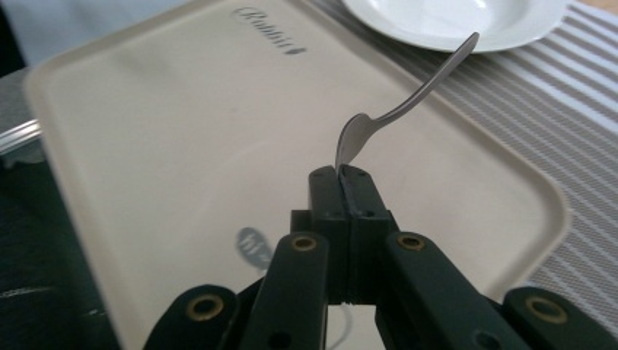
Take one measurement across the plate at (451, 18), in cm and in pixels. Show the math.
True size: about 15.2 cm
Opposite edges: (370, 26), (556, 26)
Apparent size = 556 - 370 = 186 px
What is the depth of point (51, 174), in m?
0.25
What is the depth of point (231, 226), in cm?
21.1
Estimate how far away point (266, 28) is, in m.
0.32
